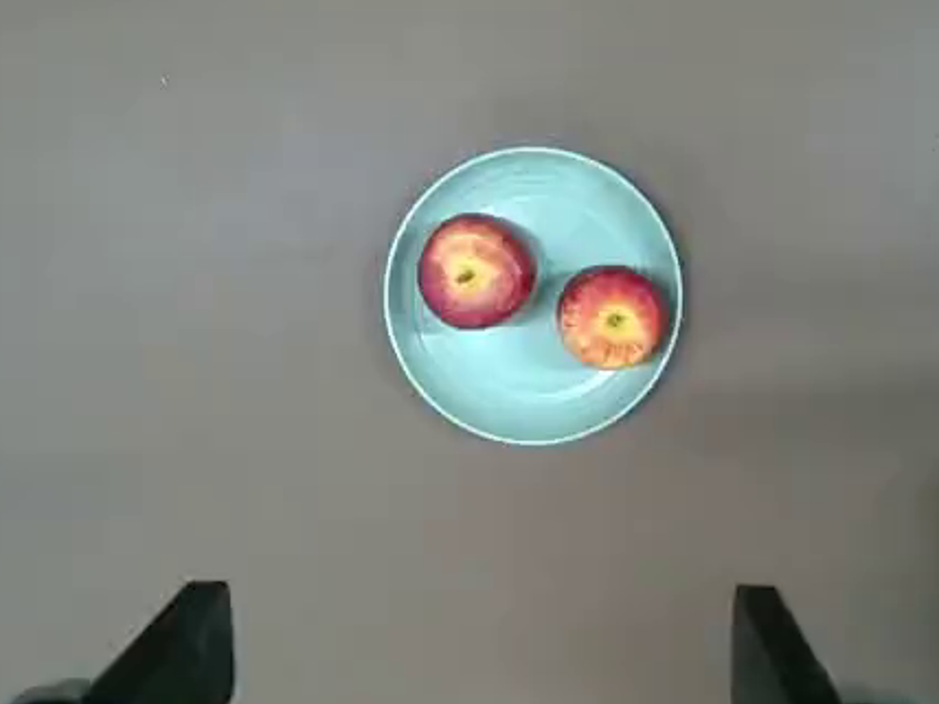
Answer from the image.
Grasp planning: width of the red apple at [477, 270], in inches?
2.7 in

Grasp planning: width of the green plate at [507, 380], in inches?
7.9 in

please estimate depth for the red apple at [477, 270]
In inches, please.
20.7 in

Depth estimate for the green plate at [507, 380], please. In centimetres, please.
59.3 cm

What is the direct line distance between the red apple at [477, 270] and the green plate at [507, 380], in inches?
4.0 in

